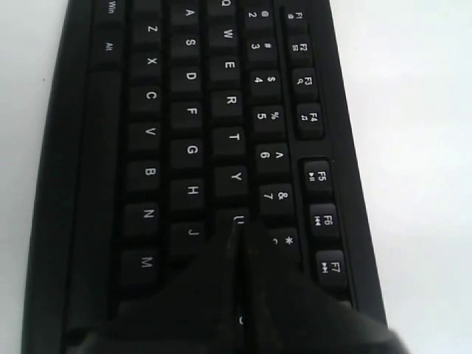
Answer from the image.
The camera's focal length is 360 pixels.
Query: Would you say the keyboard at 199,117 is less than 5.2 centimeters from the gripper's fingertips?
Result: nope
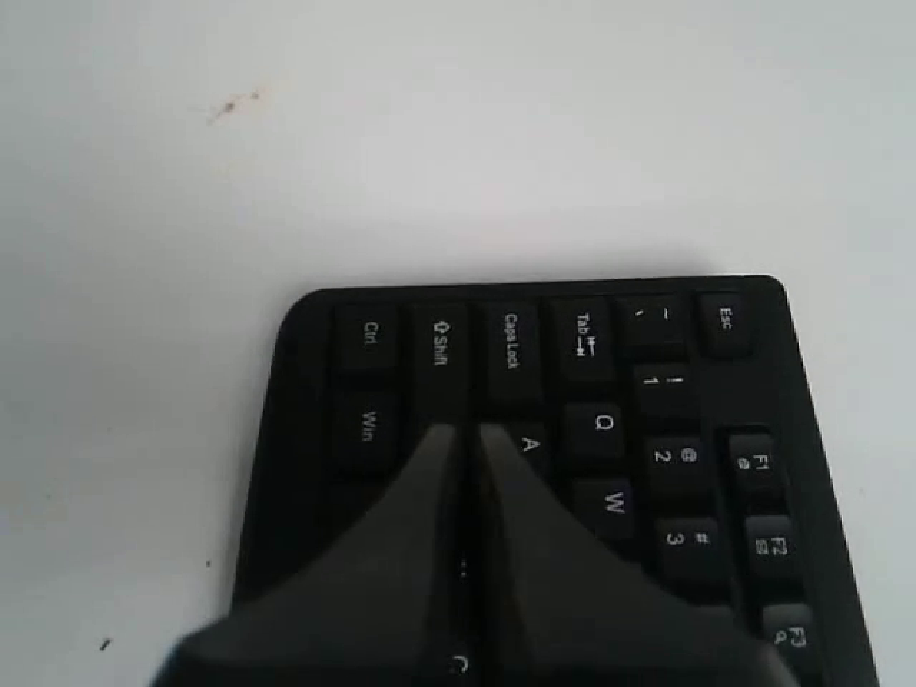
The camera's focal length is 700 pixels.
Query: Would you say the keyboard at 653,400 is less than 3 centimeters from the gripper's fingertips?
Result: nope
